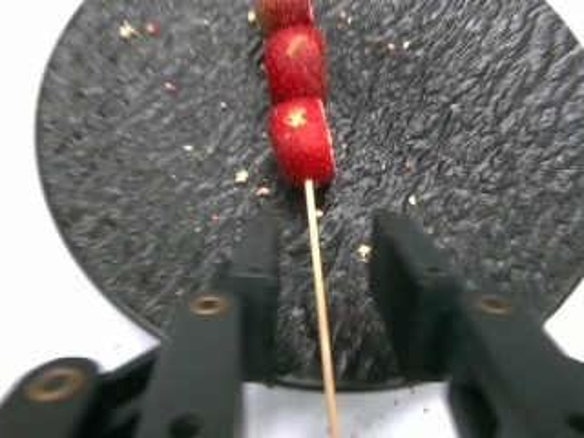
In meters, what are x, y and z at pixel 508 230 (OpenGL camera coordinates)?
(0.073, -0.004, -0.134)

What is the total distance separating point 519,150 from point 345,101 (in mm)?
68

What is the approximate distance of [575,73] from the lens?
155mm

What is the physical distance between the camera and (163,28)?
6.33 inches

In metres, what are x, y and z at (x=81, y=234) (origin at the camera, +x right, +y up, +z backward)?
(-0.064, -0.005, -0.119)

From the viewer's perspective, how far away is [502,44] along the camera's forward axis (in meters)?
0.17

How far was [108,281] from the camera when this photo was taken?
11.3cm

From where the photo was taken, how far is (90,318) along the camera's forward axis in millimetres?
131

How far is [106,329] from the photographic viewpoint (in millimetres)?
130

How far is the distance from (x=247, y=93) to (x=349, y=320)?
0.10 meters

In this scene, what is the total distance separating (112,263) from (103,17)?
0.337ft

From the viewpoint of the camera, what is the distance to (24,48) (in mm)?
173

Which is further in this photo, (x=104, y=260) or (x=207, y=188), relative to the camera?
(x=207, y=188)

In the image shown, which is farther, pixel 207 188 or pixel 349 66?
pixel 349 66

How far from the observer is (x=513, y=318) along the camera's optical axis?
0.215 feet

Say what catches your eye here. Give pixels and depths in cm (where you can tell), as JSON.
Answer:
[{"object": "round black plate", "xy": [490, 137], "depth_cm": 15.3}, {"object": "wooden skewer", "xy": [318, 267]}]

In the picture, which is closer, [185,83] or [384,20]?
[185,83]

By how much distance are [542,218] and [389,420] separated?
0.08 metres
